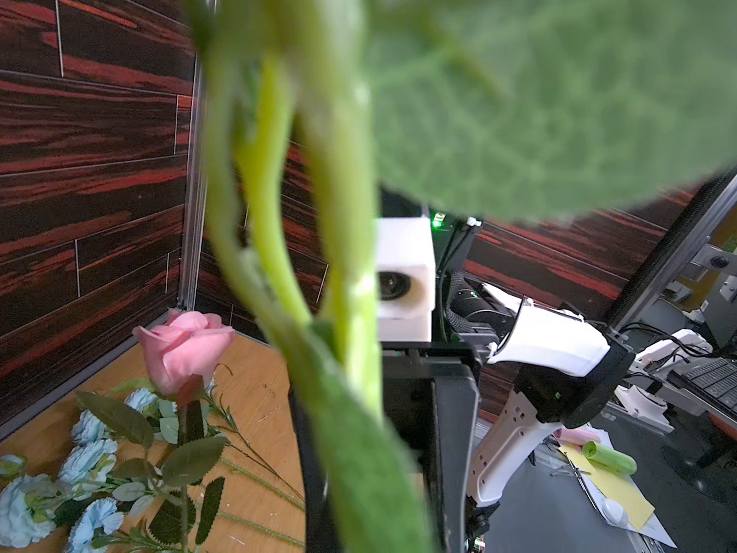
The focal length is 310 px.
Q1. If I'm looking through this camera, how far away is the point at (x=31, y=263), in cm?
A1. 43.6 centimeters

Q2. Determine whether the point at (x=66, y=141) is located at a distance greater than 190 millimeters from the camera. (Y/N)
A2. Y

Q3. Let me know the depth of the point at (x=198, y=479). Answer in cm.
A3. 20.5 centimeters

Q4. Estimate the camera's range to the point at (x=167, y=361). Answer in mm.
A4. 201 millimeters

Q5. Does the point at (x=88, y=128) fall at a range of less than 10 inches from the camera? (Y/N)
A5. N

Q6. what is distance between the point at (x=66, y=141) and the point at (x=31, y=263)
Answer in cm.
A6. 17.5 centimeters

